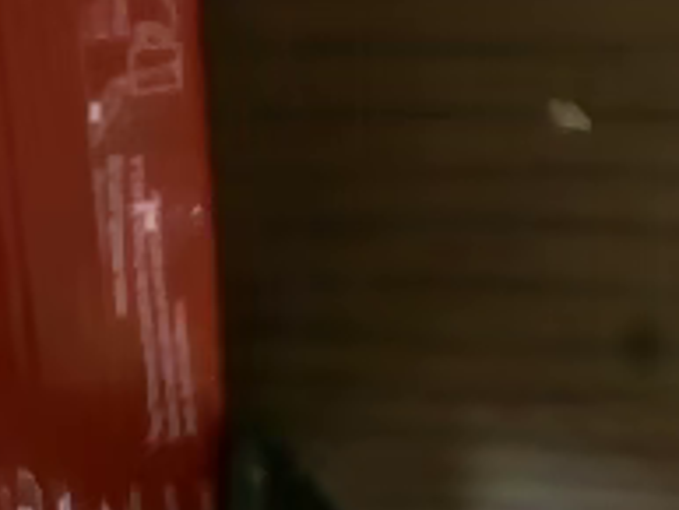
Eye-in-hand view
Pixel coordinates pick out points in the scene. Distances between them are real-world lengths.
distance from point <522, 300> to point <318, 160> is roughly 2.0 cm
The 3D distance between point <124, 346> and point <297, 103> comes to 2.6 cm.
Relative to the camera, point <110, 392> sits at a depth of 8.3 cm.
